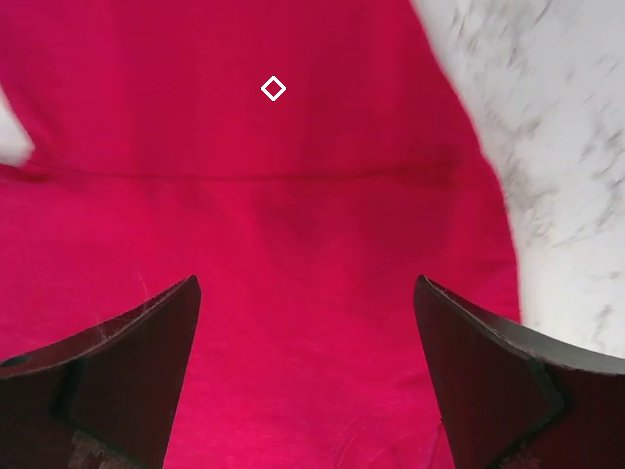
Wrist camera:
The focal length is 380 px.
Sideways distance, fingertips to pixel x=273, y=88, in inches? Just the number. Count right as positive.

-0.6

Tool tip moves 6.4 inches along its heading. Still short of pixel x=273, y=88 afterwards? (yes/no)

no

